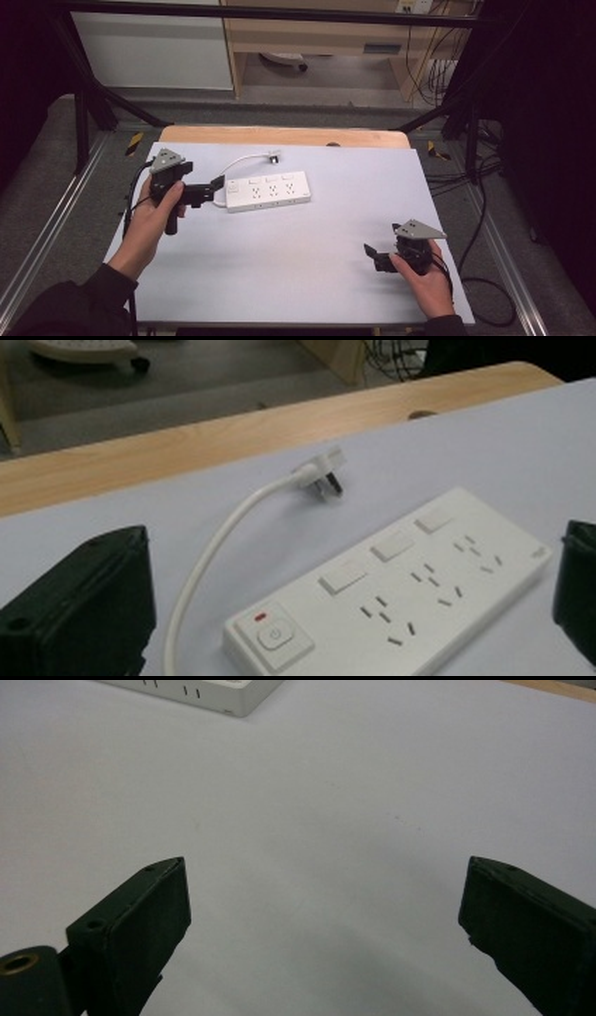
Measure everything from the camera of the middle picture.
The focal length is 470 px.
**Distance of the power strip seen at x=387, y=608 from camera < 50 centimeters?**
Yes.

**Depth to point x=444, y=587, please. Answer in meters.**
0.282 meters.

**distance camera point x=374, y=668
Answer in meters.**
0.240 meters.

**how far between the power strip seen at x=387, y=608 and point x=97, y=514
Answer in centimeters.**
21.6 centimeters.

